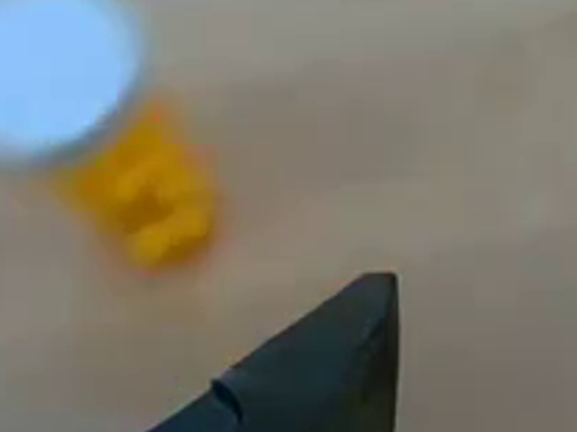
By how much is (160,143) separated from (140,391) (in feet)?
0.171

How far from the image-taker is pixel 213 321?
184mm

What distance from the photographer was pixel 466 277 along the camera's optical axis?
17.9 centimetres

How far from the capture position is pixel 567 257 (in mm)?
177

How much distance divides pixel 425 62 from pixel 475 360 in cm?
6.6

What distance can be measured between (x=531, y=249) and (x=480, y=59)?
45mm

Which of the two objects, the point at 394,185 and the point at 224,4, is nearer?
the point at 394,185

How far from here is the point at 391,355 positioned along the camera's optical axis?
9.5 centimetres

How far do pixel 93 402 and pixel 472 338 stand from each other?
0.237ft

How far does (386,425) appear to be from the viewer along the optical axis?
9.5cm

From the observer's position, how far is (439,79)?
0.638 feet

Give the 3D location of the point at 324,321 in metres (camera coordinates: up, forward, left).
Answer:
(-0.010, 0.092, -0.004)

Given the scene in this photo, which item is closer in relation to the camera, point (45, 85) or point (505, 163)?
point (45, 85)

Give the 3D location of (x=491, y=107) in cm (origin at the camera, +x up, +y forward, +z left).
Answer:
(2.3, 19.0, -4.4)

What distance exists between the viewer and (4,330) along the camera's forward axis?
189mm

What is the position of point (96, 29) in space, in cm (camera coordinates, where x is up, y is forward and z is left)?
(2.6, 13.4, 2.6)

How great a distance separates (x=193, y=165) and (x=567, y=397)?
0.087m

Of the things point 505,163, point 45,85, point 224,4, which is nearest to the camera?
point 45,85

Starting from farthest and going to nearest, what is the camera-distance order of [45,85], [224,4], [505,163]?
[224,4] > [505,163] > [45,85]

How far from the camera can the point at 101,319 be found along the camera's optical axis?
18.7 centimetres

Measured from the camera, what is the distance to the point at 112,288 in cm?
18.9
